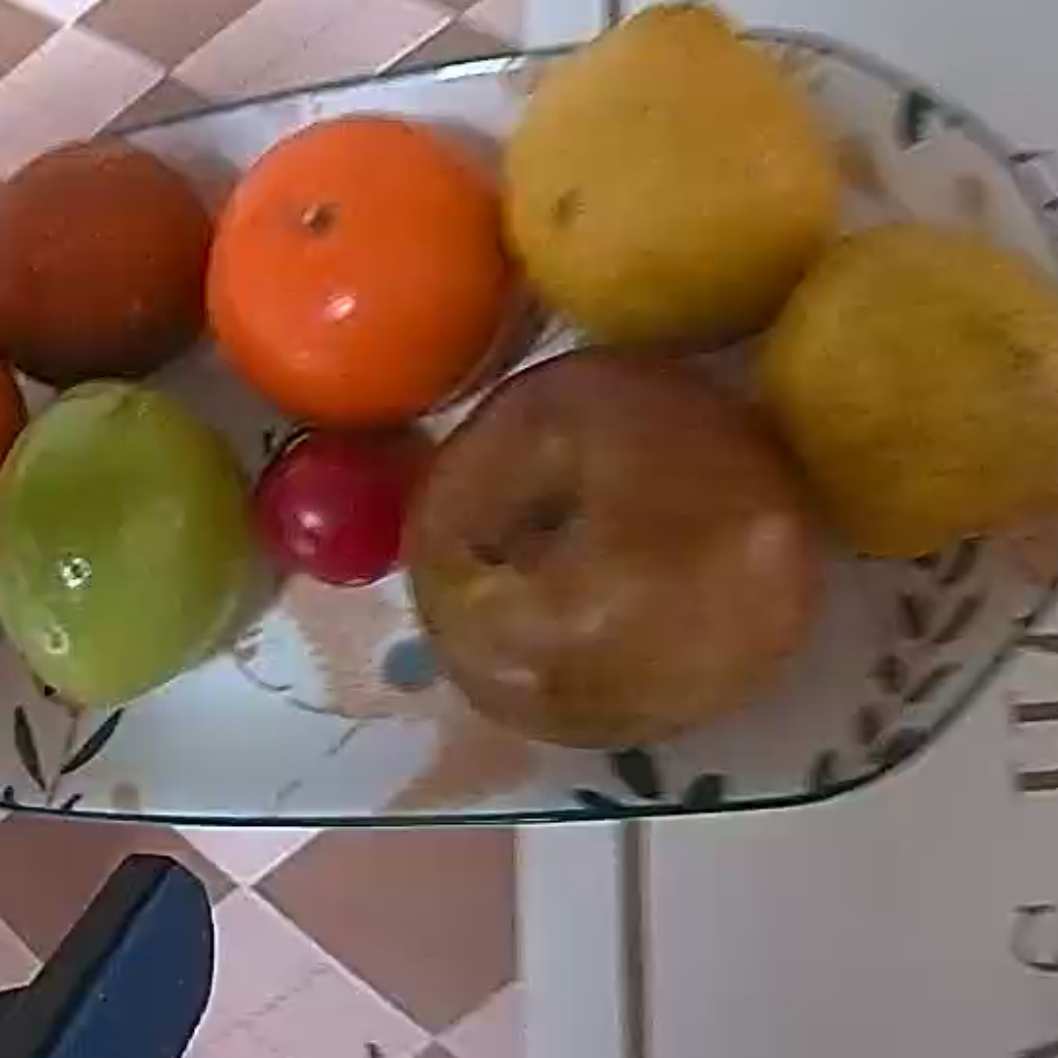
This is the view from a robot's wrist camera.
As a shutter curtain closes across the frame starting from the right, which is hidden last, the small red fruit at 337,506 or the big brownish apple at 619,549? the small red fruit
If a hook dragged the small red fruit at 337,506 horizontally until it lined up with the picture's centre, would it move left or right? right
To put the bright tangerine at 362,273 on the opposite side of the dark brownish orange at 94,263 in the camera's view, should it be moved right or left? left
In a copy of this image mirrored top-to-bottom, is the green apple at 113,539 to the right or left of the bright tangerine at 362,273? left
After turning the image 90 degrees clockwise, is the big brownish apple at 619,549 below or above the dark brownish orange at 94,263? below
